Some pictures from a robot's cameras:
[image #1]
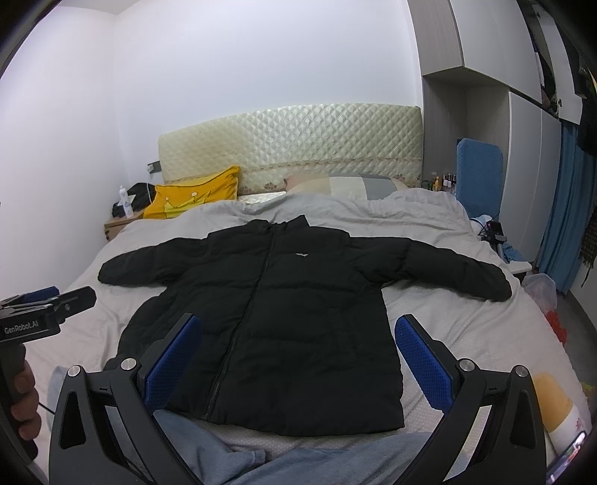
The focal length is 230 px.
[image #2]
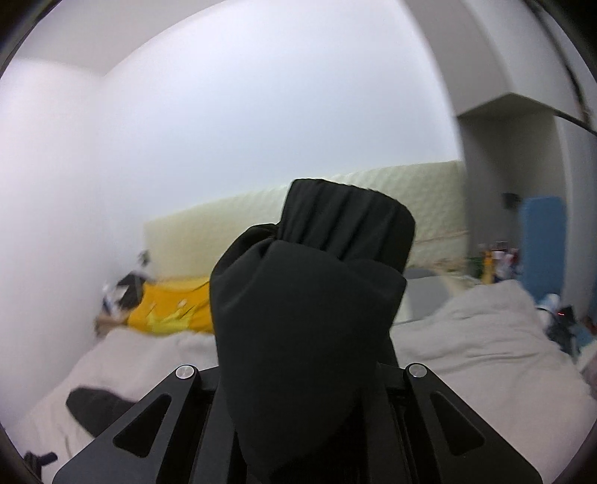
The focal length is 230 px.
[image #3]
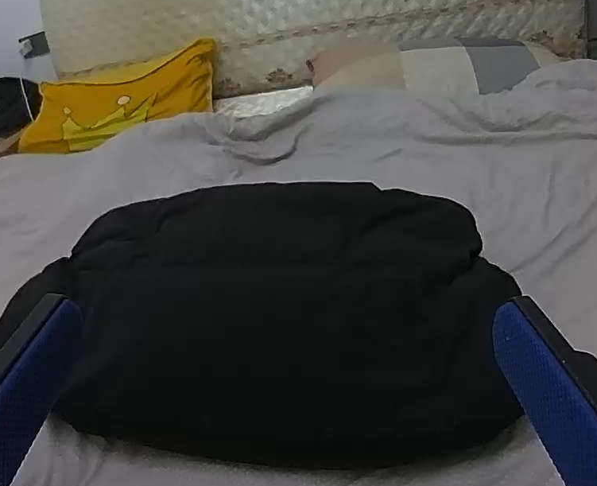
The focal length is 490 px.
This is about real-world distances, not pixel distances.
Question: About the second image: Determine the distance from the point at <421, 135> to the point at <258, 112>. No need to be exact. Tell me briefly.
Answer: 80 cm

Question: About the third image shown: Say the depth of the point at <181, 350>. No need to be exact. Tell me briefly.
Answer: The camera is 41 cm from the point at <181, 350>.

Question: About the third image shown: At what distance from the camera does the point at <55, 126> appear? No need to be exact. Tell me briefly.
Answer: Somewhere near 126 cm.

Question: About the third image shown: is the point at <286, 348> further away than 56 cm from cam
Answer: no

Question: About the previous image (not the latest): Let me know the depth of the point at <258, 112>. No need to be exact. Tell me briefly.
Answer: The depth is 97 cm.

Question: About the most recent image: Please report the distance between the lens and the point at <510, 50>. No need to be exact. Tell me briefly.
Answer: I'd say 105 cm.

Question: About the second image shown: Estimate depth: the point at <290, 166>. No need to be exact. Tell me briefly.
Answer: Maybe 101 cm.

